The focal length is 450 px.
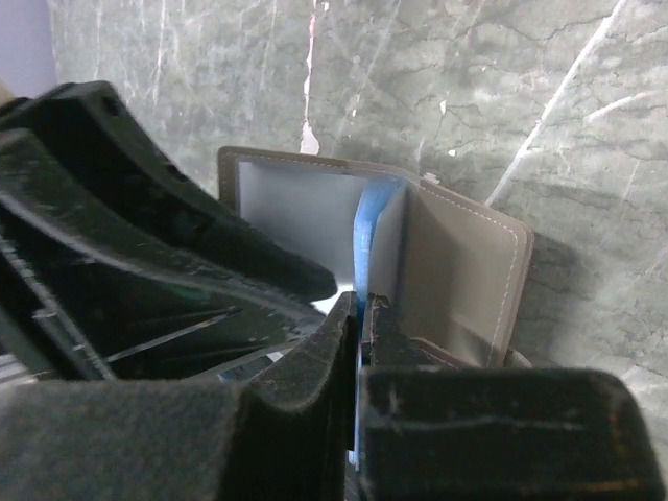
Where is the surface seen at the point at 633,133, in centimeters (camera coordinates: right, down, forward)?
(8.5, -3.4, 12.0)

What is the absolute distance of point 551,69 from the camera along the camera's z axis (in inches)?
5.28

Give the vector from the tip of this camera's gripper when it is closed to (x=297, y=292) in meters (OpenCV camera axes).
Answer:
(-0.026, 0.000, 0.043)

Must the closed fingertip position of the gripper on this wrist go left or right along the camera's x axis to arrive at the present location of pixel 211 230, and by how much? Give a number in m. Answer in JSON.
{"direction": "left", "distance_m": 0.059}

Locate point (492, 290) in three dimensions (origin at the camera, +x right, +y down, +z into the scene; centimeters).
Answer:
(5.7, 1.5, 15.9)

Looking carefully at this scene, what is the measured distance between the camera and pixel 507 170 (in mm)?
152

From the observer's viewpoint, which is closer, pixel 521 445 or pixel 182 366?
pixel 521 445

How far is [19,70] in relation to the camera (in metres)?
0.587

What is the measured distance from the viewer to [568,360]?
147 millimetres

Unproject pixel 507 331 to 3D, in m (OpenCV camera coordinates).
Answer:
(0.063, 0.029, 0.158)

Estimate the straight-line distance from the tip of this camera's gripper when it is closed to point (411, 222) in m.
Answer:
0.048

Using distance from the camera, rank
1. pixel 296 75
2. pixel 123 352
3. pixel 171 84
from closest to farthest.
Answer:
1. pixel 123 352
2. pixel 296 75
3. pixel 171 84

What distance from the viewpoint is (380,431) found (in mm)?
31

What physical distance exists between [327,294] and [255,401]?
0.155 meters

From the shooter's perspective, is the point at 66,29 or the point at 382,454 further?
the point at 66,29

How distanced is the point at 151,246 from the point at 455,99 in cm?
11.8

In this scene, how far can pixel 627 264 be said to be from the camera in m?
0.127

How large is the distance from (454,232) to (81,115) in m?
0.137

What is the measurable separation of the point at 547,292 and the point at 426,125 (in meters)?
0.078

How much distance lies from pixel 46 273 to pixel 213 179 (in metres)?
0.187

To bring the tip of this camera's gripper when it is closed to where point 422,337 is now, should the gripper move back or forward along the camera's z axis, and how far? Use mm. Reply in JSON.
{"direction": "forward", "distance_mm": 37}

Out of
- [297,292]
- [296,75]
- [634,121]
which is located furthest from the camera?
[296,75]

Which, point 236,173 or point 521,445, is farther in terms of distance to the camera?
point 236,173

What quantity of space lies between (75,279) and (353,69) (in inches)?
5.35

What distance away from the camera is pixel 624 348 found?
0.132m

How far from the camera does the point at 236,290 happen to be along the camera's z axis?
166 mm

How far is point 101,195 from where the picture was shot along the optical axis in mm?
176
